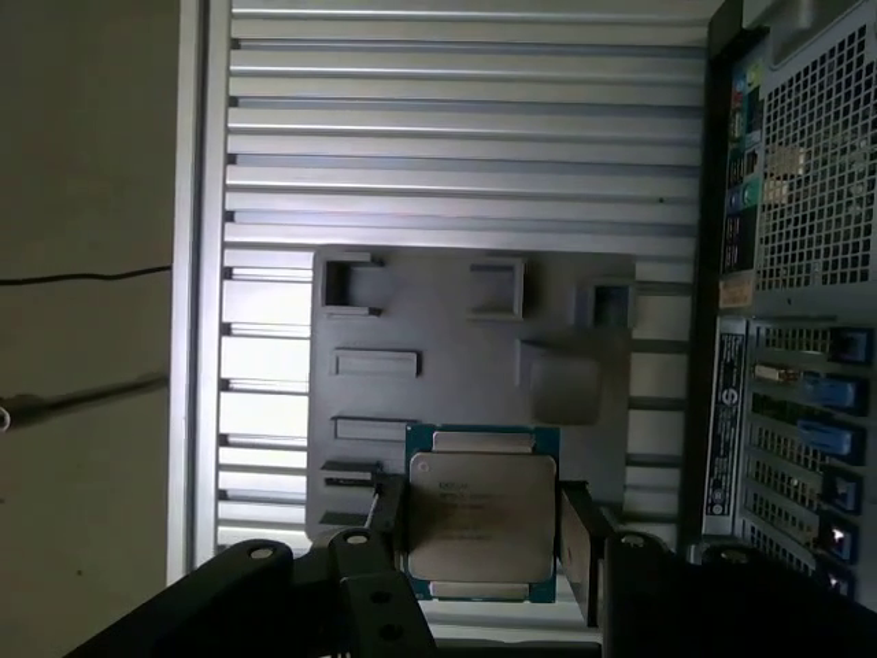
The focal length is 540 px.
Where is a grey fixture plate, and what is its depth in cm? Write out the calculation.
Location: (465, 307)
Edges: (311, 391), (627, 401)
Size in pixels = sqrt((627 - 311)**2 + (401 - 391)**2) = 316 px
Real size ~ 21.6 cm
Depth = focal length * real size / size in pixels = 540 * 21.6 / 316 = 36.9 cm
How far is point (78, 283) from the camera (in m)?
1.231
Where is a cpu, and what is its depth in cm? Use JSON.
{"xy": [480, 512], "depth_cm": 15.7}
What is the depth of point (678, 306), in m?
0.366
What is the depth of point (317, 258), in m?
0.371
